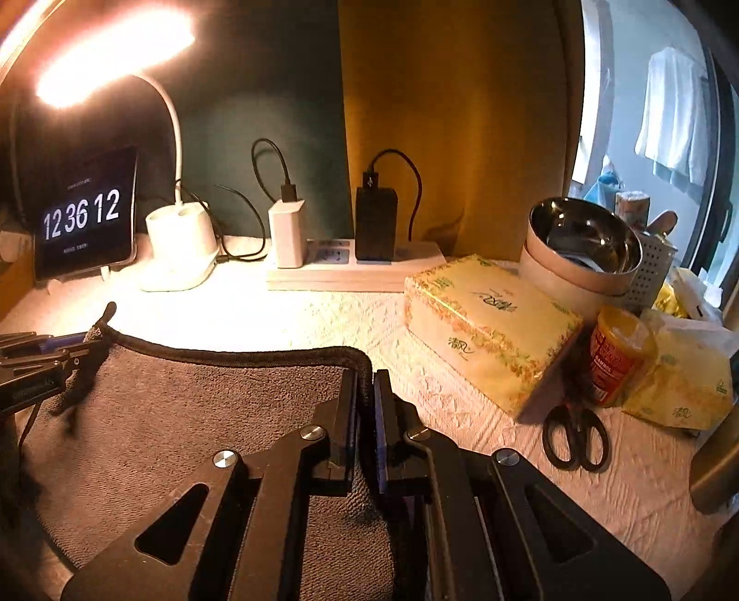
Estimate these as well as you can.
Measured in 3D, the distance from the surface at 220,263 to the towel near 185,416 is 222 millimeters.
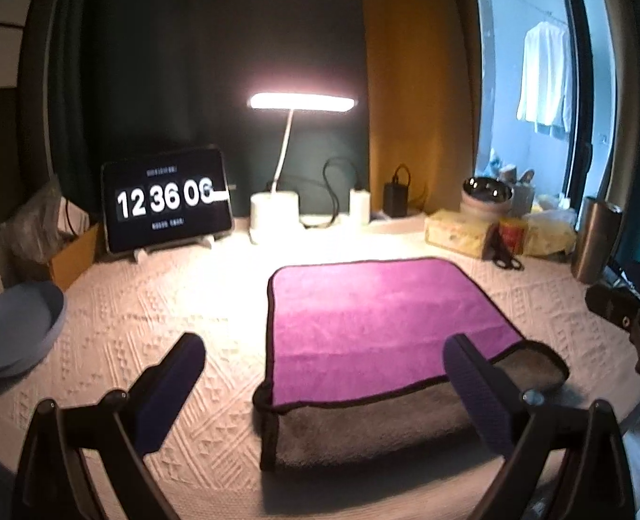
Measured in 3D, the distance from the towel near 386,328 to the lit desk lamp near 277,215 is 313 millimeters.
